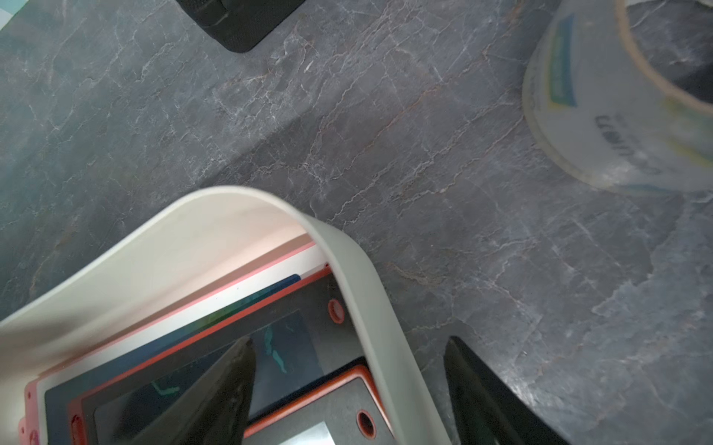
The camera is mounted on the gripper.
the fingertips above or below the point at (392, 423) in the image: Above.
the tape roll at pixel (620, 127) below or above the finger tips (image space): Above.
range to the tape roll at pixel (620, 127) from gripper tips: 12.2 centimetres.
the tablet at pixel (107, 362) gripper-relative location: Left: 16.6 centimetres; down: 7.1 centimetres; forward: 4.6 centimetres.
